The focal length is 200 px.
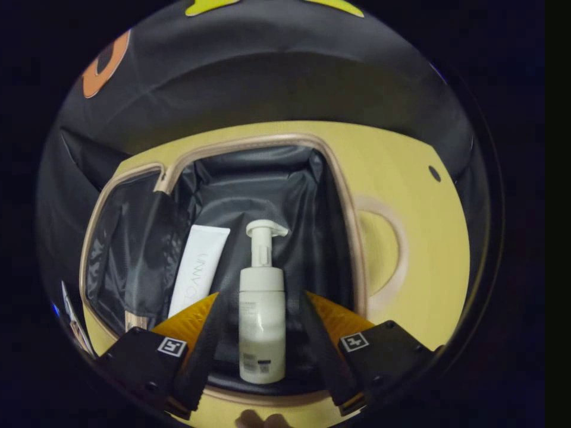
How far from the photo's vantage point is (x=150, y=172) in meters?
0.264

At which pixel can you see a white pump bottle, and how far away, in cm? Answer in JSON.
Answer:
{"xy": [262, 321], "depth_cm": 12.2}

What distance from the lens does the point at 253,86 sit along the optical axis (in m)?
0.347

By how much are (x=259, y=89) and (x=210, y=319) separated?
0.474m

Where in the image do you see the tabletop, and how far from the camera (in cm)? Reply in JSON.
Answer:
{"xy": [414, 178], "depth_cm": 33.0}

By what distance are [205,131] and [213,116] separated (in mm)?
47

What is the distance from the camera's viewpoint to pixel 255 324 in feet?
0.395

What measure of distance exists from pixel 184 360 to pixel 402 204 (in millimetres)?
360

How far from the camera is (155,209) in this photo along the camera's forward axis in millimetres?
200

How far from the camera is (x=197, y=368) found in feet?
0.169

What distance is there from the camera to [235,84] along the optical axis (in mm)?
333

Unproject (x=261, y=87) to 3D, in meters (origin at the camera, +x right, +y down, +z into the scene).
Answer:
(-0.038, -0.328, 0.353)

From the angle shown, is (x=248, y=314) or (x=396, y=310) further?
(x=396, y=310)

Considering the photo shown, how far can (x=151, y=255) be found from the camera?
0.184m

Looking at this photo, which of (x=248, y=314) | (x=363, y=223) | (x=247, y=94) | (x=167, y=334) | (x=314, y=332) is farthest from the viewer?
(x=247, y=94)

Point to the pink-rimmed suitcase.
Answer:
(351, 238)

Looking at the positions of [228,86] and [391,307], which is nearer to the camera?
[391,307]

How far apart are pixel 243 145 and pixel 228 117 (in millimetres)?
235

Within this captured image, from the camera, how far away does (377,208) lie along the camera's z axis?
0.293m

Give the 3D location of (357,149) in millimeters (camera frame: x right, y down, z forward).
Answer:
(151, -152, 367)

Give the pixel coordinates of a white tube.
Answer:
(198,270)
